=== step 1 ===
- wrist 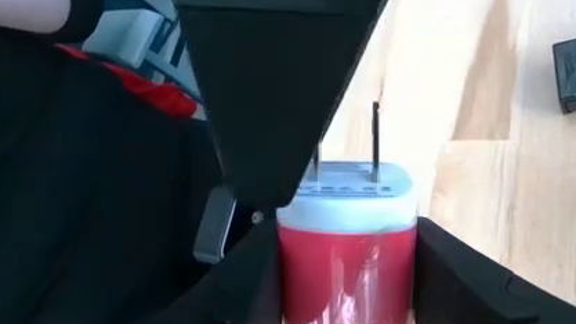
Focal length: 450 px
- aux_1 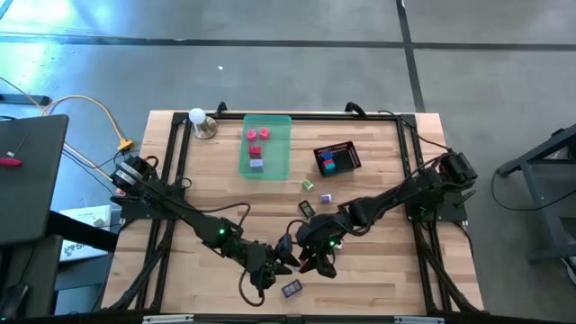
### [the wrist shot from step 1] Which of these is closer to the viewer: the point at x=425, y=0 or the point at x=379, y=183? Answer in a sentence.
The point at x=379, y=183 is closer.

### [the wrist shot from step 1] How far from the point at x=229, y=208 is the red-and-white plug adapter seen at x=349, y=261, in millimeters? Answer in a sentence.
That's roughly 182 millimetres.

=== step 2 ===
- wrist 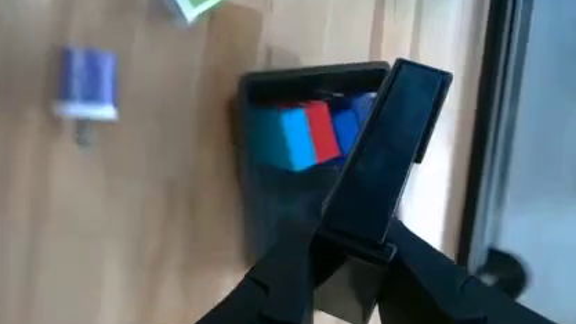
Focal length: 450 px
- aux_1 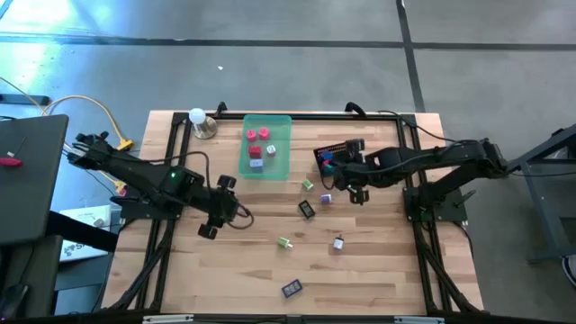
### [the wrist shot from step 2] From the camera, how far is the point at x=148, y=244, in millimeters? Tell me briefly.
Approximately 288 millimetres.

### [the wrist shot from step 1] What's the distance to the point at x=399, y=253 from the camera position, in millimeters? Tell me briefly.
Roughly 90 millimetres from the viewpoint.

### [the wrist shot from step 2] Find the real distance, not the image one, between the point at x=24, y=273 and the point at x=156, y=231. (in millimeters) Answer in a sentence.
That's roughly 74 millimetres.

